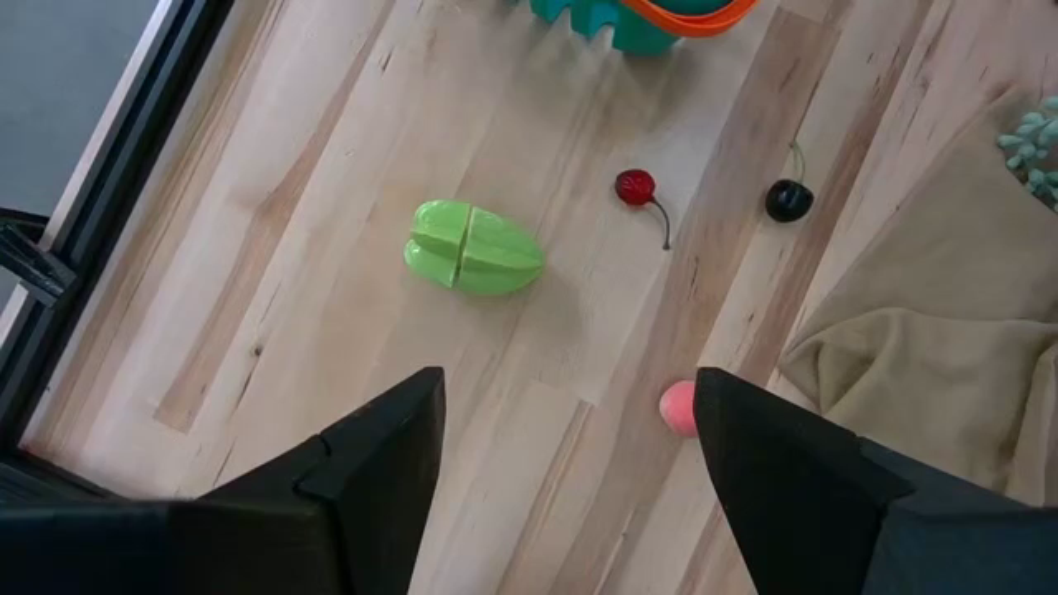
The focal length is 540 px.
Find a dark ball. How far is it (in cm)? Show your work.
Pixel: (787, 200)
Edge pixels: (768, 192), (807, 212)
Span in pixels = √((807 − 768)² + (212 − 192)²) = 44 px
Actual span ≈ 2.6 cm
Depth = focal length × actual span ÷ span in pixels = 540 × 2.6 ÷ 44 = 31.9 cm
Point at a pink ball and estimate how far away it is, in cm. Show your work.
Pixel: (678, 399)
Edge pixels: (676, 384), (679, 435)
Span in pixels = √((679 − 676)² + (435 − 384)²) = 51 px
Actual span ≈ 3.0 cm
Depth = focal length × actual span ÷ span in pixels = 540 × 3.0 ÷ 51 = 31.8 cm
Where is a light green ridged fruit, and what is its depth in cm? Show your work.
Pixel: (471, 250)
Edge pixels: (411, 232), (541, 270)
Span in pixels = √((541 − 411)² + (270 − 232)²) = 135 px
Actual span ≈ 7.6 cm
Depth = focal length × actual span ÷ span in pixels = 540 × 7.6 ÷ 135 = 30.4 cm
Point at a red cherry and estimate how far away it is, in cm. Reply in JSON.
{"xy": [633, 187], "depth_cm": 31.6}
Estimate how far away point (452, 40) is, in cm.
33.6
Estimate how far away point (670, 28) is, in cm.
26.3
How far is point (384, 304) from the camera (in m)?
0.329
